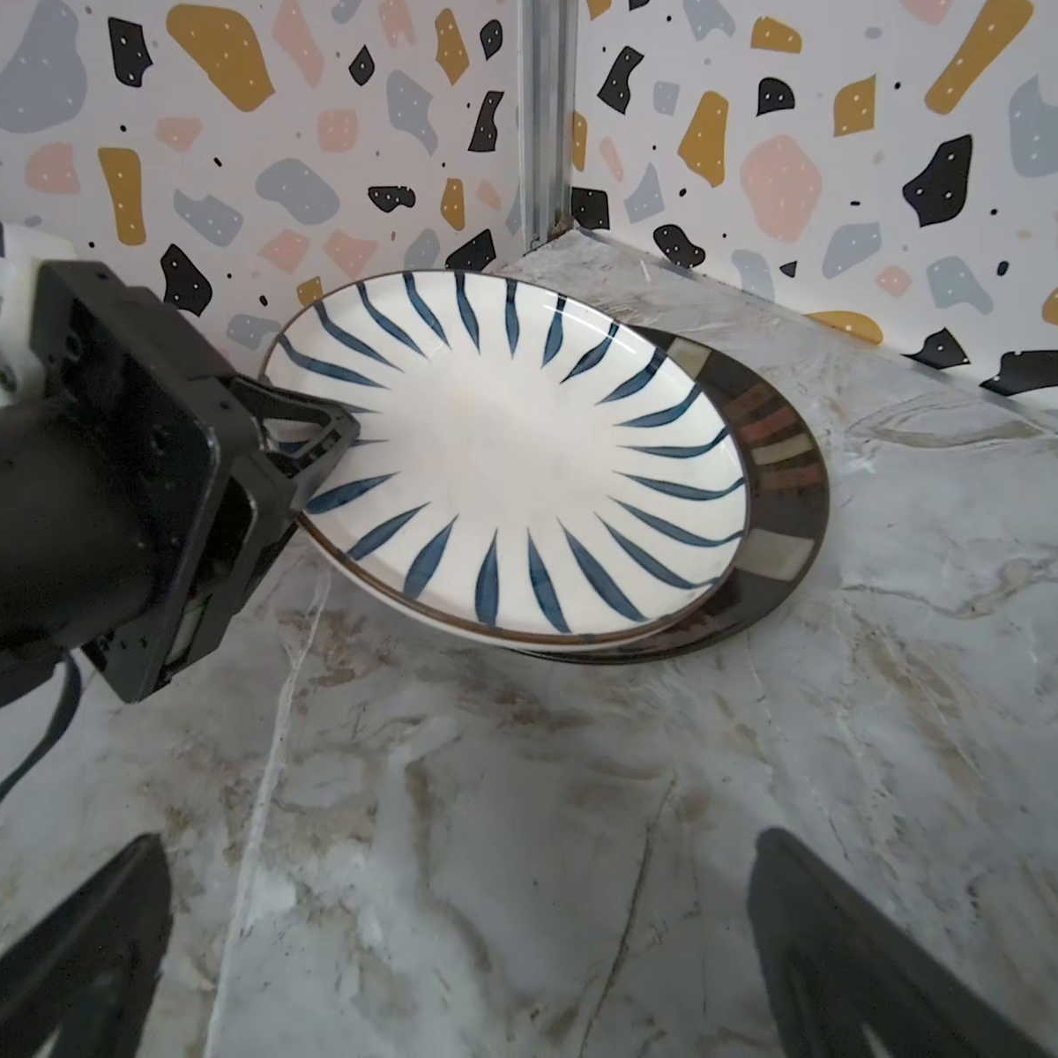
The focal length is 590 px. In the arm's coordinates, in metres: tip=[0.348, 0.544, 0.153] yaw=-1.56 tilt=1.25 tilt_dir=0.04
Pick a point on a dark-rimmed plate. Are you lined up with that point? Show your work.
Dark-rimmed plate: pixel (784, 457)
Spot straight below the gripper: (495, 1002)
Error right in the picture ≈ 0.153 m
Error up in the picture ≈ 0.193 m
Picture right, in the arm's axes = (cos(yaw), sin(yaw)) = (cos(-1.56), sin(-1.56)) = (0.011, -1.000)
Picture up, in the arm's axes = (-sin(yaw), cos(yaw)) = (1.000, 0.011)
Move = error right × picture right + error up × picture up = 0.153 × (0.011, -1.000) + 0.193 × (1.000, 0.011) = (0.195, -0.151) m
Goal = tip + move = (0.348, 0.544) + (0.195, -0.151) = (0.543, 0.393) m
Length of the move = √(0.195² + (-0.151)²) = 0.247 m
Lined up (within 0.02 m)? 0.247 ≥ 0.02, so no
